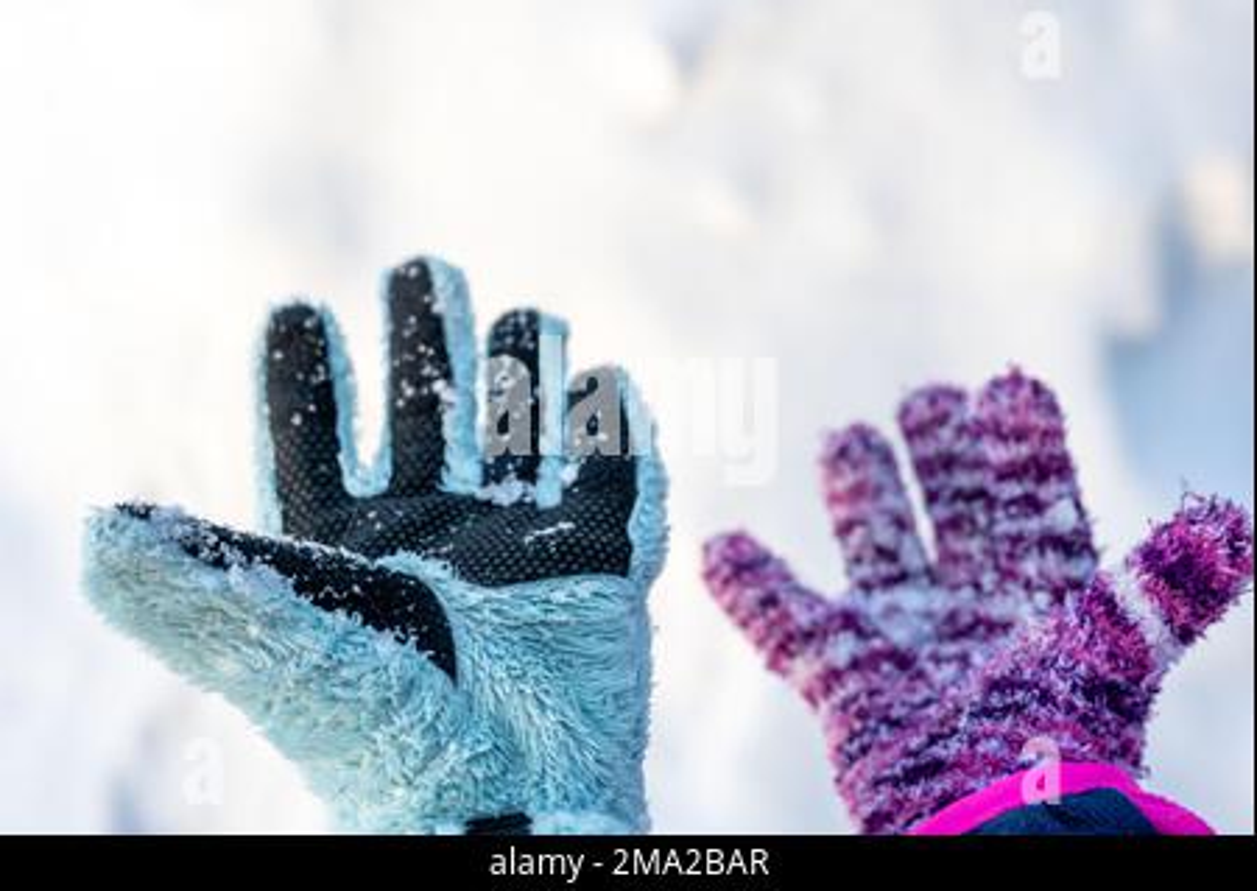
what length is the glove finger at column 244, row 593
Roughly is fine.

About 96 millimeters.

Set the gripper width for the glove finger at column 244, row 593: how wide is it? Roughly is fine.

About 38 millimeters.

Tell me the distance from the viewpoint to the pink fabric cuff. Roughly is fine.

About 622 millimeters.

